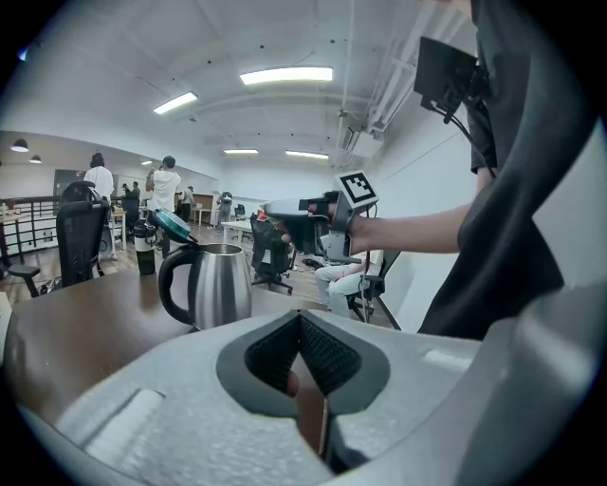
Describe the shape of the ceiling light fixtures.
The lit ceiling fixtures are long, narrow rectangles.
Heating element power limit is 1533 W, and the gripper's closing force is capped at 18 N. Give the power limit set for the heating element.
The heating element's power limit is 1533 W.
camera to the point at x=372, y=198 distance pls
~0.22 meters
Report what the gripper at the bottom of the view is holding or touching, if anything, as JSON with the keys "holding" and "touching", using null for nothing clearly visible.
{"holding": null, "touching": null}
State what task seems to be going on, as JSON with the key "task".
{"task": "handling a kettle on a table using hand-held grippers"}
Tell me the distance from the camera to the kettle at pixel x=219, y=284.
~0.26 meters
Find the real distance, not the image one, between the point at x=329, y=194 and the kettle at pixel x=219, y=284.
~0.27 meters
